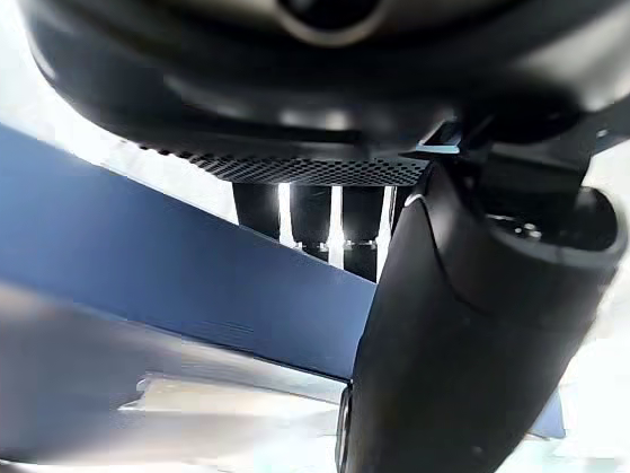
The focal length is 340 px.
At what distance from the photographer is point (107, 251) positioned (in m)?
0.103

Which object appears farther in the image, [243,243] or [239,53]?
[243,243]

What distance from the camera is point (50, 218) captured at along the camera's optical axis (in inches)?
3.73

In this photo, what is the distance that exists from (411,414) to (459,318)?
0.032 m

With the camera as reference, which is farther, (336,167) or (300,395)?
(300,395)

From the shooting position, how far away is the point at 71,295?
98 millimetres

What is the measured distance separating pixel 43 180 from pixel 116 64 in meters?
0.054

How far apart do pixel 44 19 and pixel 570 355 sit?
0.108 m

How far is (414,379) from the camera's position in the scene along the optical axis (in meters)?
0.080

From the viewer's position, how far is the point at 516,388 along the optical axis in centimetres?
6.9

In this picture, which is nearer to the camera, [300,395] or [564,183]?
[564,183]

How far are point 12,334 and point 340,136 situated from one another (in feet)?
0.454

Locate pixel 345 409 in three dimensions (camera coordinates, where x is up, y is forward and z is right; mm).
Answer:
(-57, 112, 10)

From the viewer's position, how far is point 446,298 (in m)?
0.069

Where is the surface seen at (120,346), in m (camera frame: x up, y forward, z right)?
(-0.038, 0.124, -0.067)

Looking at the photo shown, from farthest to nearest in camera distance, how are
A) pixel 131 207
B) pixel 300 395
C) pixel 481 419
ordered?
pixel 300 395 > pixel 131 207 > pixel 481 419

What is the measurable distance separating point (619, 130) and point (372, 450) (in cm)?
9.8

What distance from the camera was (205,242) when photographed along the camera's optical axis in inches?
4.41

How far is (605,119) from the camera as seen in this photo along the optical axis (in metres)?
0.058

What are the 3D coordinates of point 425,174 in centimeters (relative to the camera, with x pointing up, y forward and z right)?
(1.4, 7.4, 2.4)

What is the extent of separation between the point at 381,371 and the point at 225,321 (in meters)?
0.052

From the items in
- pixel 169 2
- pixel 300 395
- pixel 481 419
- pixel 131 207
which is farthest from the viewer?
pixel 300 395

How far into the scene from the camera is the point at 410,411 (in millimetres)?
83
